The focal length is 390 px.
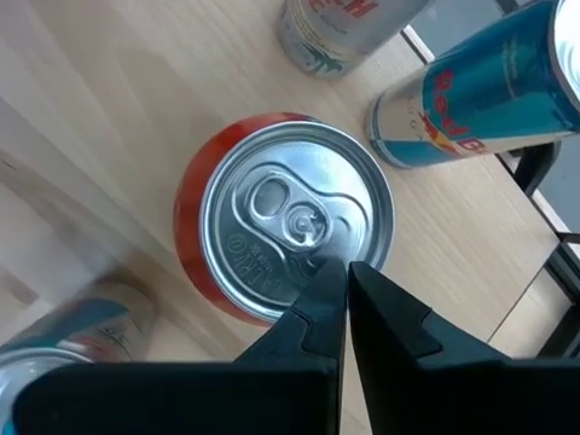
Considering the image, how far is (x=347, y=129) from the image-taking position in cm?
23.7

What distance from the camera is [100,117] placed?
205mm

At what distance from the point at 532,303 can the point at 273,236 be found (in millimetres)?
310

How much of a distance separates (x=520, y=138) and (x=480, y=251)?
0.456ft

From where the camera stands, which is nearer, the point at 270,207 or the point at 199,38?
the point at 270,207

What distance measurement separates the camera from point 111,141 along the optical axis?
0.21 meters

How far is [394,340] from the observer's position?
0.07 m

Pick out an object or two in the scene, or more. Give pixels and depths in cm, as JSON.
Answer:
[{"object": "blue can", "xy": [500, 83], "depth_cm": 13.3}, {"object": "silver can", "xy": [331, 24], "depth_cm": 17.2}]

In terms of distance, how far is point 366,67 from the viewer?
0.788 ft

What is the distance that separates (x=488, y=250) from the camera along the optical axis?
266mm

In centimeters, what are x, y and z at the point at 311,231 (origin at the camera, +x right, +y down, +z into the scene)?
(0.7, 0.4, 12.2)

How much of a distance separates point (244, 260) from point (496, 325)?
0.748ft

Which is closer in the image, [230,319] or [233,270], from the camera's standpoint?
[233,270]

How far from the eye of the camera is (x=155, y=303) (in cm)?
25.6

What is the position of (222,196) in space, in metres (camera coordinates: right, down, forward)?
(-0.020, -0.006, 0.119)

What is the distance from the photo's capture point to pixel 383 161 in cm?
24.2

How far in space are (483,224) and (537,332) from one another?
0.14 meters
